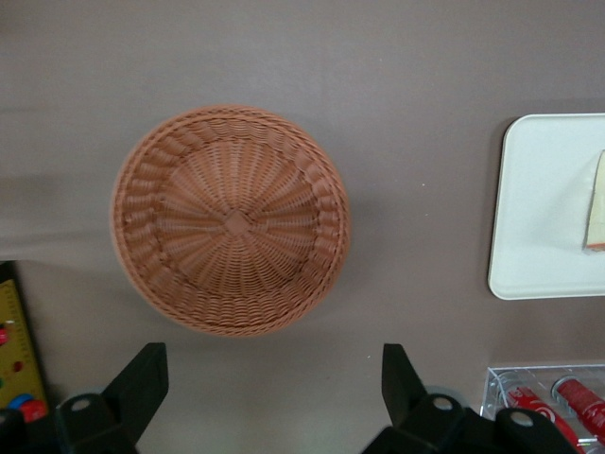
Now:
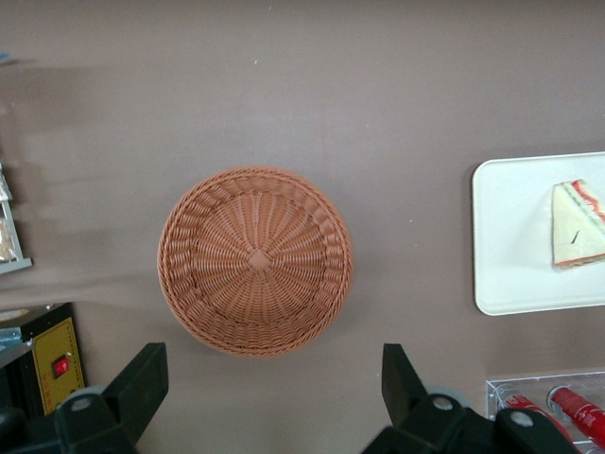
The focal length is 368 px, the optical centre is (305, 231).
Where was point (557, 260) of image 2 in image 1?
[590, 241]
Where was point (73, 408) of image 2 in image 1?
on the gripper
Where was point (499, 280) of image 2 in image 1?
[519, 260]
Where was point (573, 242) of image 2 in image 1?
out of view
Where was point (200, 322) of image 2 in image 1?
[165, 293]
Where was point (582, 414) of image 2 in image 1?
[592, 413]
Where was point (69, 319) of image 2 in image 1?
[9, 281]
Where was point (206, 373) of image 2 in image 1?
[174, 346]
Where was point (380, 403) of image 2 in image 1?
[369, 386]
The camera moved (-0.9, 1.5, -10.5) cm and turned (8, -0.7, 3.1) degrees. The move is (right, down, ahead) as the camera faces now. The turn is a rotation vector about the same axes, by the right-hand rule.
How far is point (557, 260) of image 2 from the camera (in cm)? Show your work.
Match in image 1: (590, 241)
Lens distortion: small
With the camera's turn undone = (590, 241) rotated by (-8, 0.7, -3.1) degrees = (602, 277)
Parallax in x = 602 − 557 = 45 px
Pixels from centre = 602 − 305 = 297 px
Depth = (focal length × move right − pixels from centre × move ahead) / parallax = (368 × (-0.9) − 297 × (-10.5)) / 45 = (-331.2 − (-3118.5)) / 45 = 2787.3 / 45 = 61.9 cm
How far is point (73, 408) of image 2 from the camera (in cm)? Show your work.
Match in image 1: it moves with the camera, so can't triangulate
Depth ≈ 10.2 cm
